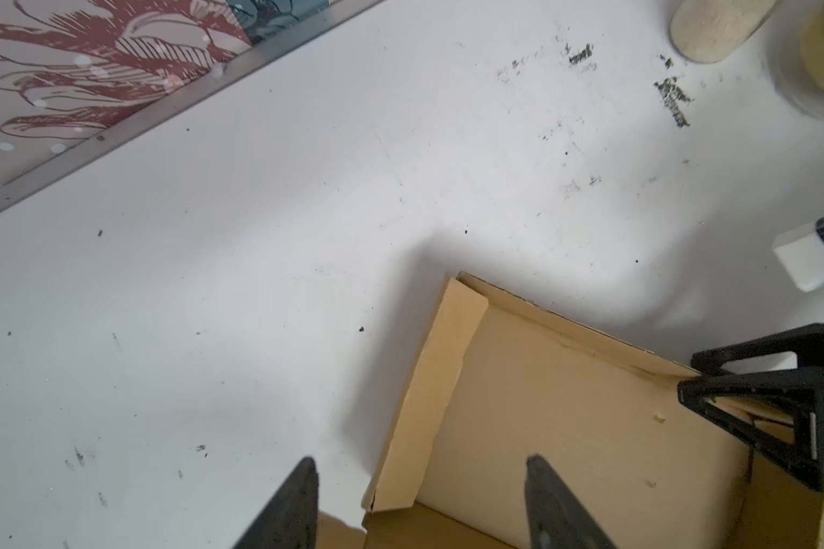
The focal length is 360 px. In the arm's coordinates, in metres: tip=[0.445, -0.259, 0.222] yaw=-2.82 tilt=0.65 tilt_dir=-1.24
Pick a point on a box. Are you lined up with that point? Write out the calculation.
Box: at (575, 426)
Going straight down, the gripper lands at: (416, 393)
Error right in the image ≈ 0.126 m
Error up in the image ≈ -0.031 m
Image right, in the arm's axes = (cos(yaw), sin(yaw)) = (cos(-2.82), sin(-2.82)) = (-0.949, -0.316)
Image up, in the arm's axes = (-sin(yaw), cos(yaw)) = (0.316, -0.949)
Move = error right × image right + error up × image up = 0.126 × (-0.949, -0.316) + (-0.031) × (0.316, -0.949) = (-0.129, -0.010) m
New position = tip + move = (0.445, -0.259) + (-0.129, -0.010) = (0.316, -0.269) m
Length of the move = √((-0.129)² + (-0.010)²) = 0.129 m
Lined up (within 0.02 m)? 0.129 ≥ 0.02, so no
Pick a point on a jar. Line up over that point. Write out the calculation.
Jar: at (720, 13)
Going straight down, the gripper lands at: (416, 393)
Error right in the image ≈ 0.248 m
Error up in the image ≈ 0.276 m
Image right, in the arm's axes = (cos(yaw), sin(yaw)) = (cos(-2.82), sin(-2.82)) = (-0.949, -0.316)
Image up, in the arm's axes = (-sin(yaw), cos(yaw)) = (0.316, -0.949)
Move = error right × image right + error up × image up = 0.248 × (-0.949, -0.316) + 0.276 × (0.316, -0.949) = (-0.148, -0.340) m
New position = tip + move = (0.445, -0.259) + (-0.148, -0.340) = (0.297, -0.599) m
Length of the move = √((-0.148)² + (-0.340)²) = 0.371 m
Lined up before the move (within 0.02 m)? 0.371 ≥ 0.02, so no
